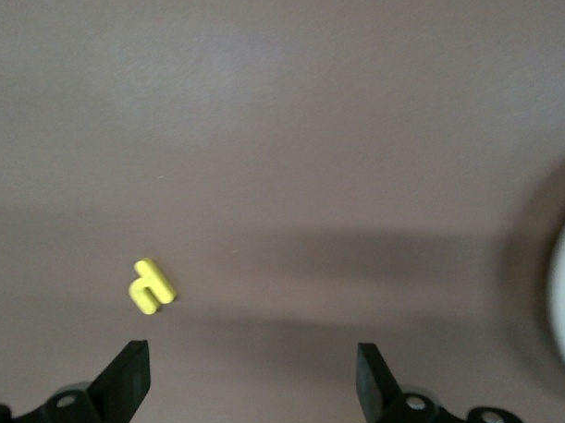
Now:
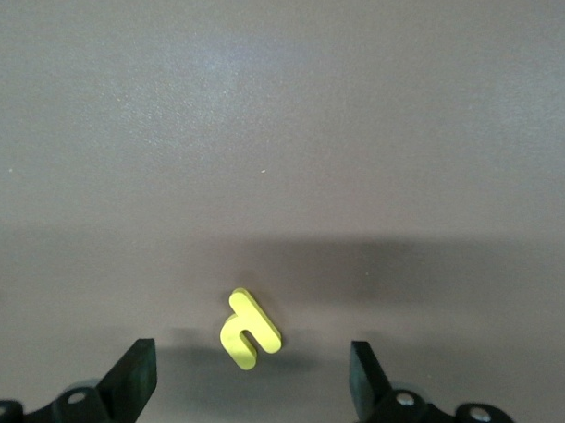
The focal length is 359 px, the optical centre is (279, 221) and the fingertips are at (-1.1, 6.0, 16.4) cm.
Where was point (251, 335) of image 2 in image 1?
[152, 290]
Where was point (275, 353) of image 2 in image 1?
[169, 303]
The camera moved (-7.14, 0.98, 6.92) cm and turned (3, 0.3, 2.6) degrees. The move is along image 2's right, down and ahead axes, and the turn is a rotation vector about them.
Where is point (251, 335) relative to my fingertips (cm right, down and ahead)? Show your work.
Match in image 1: (152, 290)
Lens distortion: small
Without the rotation = (152, 290) rotated by (-3, -0.3, -2.6) degrees = (152, 316)
Disparity in x = 152 - 251 = -99 px
Pixels from centre = 152 - 279 = -127 px
Depth = (focal length * move right - pixels from centre * move ahead) / disparity = (359 * (-7.14) - (-127) * 6.92) / (-99) = (-2563.26 - (-878.84)) / (-99) = -1684.42 / (-99) = 17.0 cm
Right of the camera = (x - centre x) * depth / focal length = (251 - 279) * 17.0 / 359 = -1.3 cm
Down from the camera = (y - centre y) * depth / focal length = (335 - 221) * 17.0 / 359 = 5.4 cm
From the fingertips = (right, down, depth) - fingertips = (-1.3, 5.4, 17.0) - (-1.1, 6.0, 16.4) = (-0.2, -0.6, 0.6) cm
Between the fingers? maybe
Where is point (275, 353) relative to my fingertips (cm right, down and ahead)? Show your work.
Match in image 1: (169, 303)
Lens distortion: small
Without the rotation = (169, 303) rotated by (-3, -0.3, -2.6) degrees = (170, 328)
Disparity in x = 170 - 275 = -105 px
Pixels from centre = 170 - 279 = -109 px
Depth = (focal length * move right - pixels from centre * move ahead) / disparity = (359 * (-7.14) - (-109) * 6.92) / (-105) = (-2563.26 - (-754.28)) / (-105) = -1808.98 / (-105) = 17.2 cm
Right of the camera = (x - centre x) * depth / focal length = (275 - 279) * 17.2 / 359 = -0.2 cm
Down from the camera = (y - centre y) * depth / focal length = (353 - 221) * 17.2 / 359 = 6.3 cm
From the fingertips = (right, down, depth) - fingertips = (-0.2, 6.3, 17.2) - (-1.1, 6.0, 16.4) = (0.9, 0.3, 0.8) cm
Between the fingers? maybe
